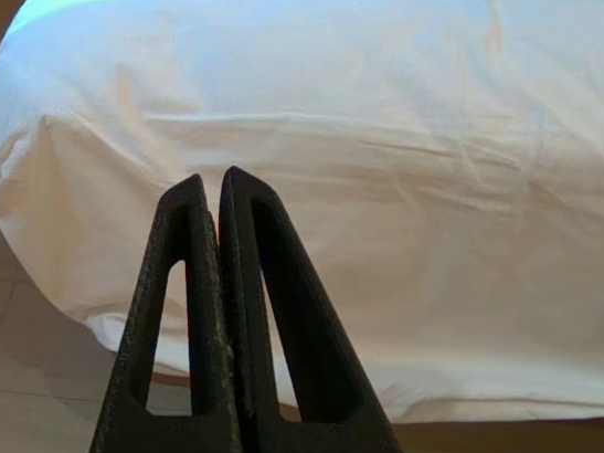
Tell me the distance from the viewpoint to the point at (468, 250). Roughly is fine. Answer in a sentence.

In this image, the depth of the point at (468, 250) is roughly 0.57 m.

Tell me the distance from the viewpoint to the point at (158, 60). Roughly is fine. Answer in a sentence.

In this image, the depth of the point at (158, 60) is roughly 0.53 m.

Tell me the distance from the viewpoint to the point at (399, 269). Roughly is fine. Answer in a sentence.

In this image, the depth of the point at (399, 269) is roughly 0.58 m.

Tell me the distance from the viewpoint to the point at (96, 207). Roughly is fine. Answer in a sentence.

In this image, the depth of the point at (96, 207) is roughly 0.54 m.

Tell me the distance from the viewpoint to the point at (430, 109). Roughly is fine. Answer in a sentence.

In this image, the depth of the point at (430, 109) is roughly 0.53 m.

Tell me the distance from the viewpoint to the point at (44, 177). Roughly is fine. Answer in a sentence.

In this image, the depth of the point at (44, 177) is roughly 0.53 m.

